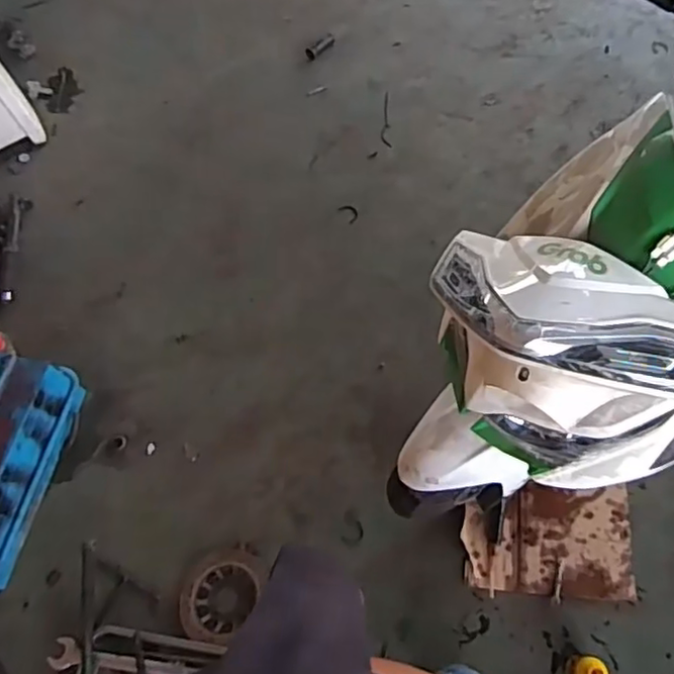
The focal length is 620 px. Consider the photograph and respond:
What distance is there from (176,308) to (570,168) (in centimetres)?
136.9

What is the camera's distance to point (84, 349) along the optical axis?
1.912 m

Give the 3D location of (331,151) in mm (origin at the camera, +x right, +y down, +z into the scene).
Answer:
(-9, -652, 2120)

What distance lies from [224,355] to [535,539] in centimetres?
100.1

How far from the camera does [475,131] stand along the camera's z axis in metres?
2.116

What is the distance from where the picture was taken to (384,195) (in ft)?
6.695

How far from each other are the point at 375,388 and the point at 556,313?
1.018 meters

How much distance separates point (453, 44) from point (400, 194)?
29.80 inches

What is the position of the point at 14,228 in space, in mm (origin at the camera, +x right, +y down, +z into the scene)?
(-1066, -372, 2147)

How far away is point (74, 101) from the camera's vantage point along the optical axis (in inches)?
95.22

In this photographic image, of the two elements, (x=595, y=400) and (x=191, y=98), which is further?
(x=191, y=98)

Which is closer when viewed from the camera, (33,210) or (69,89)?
(33,210)

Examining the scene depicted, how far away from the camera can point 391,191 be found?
204.7cm

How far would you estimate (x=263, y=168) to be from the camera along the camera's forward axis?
2.099 m

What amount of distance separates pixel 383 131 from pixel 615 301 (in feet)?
5.260

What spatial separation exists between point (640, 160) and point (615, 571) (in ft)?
3.432

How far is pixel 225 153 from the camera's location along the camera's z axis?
213.1 centimetres

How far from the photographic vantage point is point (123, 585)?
163.9 centimetres

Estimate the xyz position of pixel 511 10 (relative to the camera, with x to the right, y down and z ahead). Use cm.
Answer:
(69.7, -129.7, 234.5)

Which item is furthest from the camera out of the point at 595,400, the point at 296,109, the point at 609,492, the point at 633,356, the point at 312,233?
the point at 296,109

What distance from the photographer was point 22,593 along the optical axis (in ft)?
5.398

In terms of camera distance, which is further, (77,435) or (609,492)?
(77,435)

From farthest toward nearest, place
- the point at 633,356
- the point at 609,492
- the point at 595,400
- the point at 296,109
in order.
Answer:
the point at 296,109 → the point at 609,492 → the point at 595,400 → the point at 633,356
